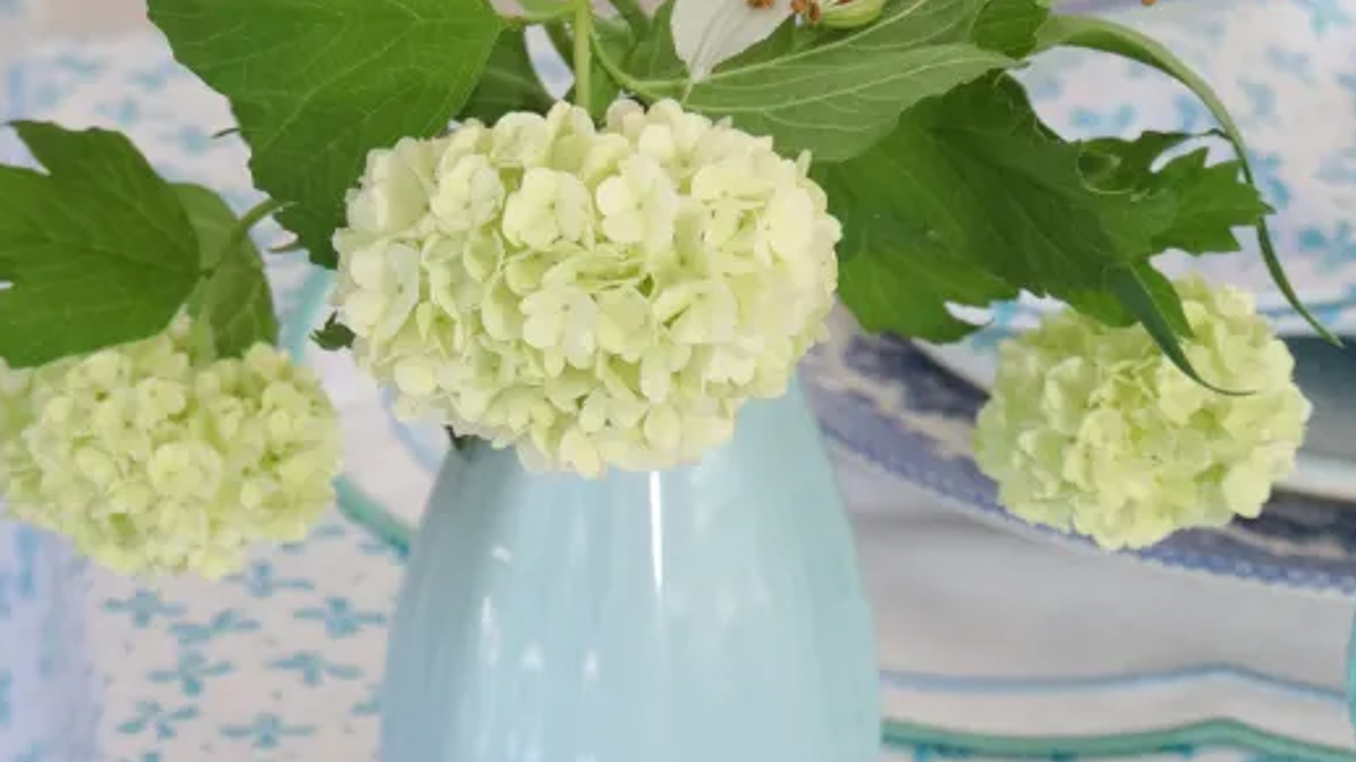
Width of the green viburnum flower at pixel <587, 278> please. 7.4 cm
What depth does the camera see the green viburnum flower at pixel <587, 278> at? 79.5 cm
